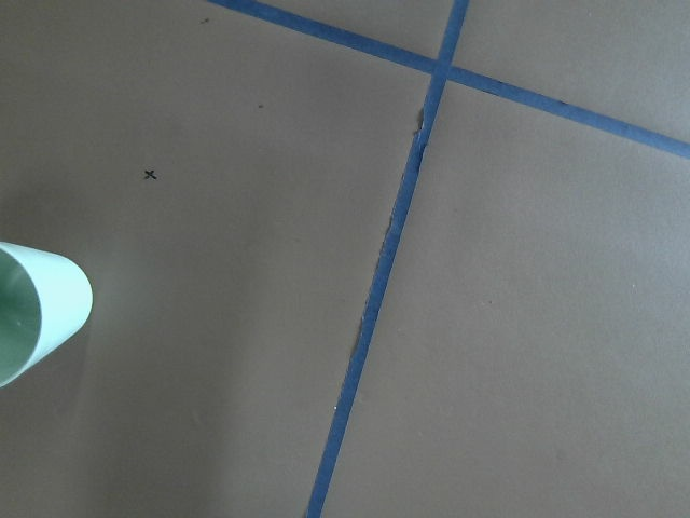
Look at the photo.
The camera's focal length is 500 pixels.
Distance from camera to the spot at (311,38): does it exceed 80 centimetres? no
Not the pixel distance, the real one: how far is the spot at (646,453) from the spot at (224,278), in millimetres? Around 325 millimetres.
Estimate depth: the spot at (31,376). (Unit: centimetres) Estimated at 32.1 centimetres.
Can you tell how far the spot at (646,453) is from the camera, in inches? I'd say 14.2 inches.
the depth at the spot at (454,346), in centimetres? The depth is 34.5 centimetres.
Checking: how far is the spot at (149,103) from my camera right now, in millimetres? The camera is 322 millimetres from the spot at (149,103).
